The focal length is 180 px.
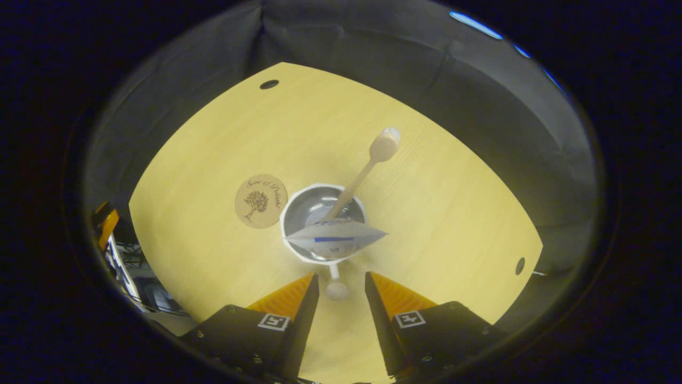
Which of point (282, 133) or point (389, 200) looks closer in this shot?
point (389, 200)

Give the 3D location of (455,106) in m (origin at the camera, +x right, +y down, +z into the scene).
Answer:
(0.254, -0.226, 0.267)

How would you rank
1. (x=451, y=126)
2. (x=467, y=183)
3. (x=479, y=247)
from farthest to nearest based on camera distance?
(x=451, y=126) → (x=467, y=183) → (x=479, y=247)

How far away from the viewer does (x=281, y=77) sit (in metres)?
0.36

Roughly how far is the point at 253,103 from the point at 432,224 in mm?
492

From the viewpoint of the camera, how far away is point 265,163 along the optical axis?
0.27 m

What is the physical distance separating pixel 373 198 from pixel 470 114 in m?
0.31

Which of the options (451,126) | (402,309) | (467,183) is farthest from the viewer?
(451,126)

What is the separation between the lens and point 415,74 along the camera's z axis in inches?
10.65

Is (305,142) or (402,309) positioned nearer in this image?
(402,309)

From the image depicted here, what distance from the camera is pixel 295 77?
36.3 centimetres

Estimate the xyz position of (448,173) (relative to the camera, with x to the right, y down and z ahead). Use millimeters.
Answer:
(207, -50, 283)

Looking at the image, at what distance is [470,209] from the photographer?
0.26 meters

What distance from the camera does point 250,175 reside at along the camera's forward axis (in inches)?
10.43

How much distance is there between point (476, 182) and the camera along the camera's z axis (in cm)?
28.0

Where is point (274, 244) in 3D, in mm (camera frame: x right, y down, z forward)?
(-101, 81, 235)

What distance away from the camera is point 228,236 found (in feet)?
0.76

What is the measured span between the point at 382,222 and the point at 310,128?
0.759ft

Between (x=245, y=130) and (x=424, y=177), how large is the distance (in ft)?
1.23

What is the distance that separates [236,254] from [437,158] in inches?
16.23

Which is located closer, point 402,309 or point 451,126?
point 402,309

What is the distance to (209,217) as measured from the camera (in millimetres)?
239

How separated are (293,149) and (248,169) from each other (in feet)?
0.30
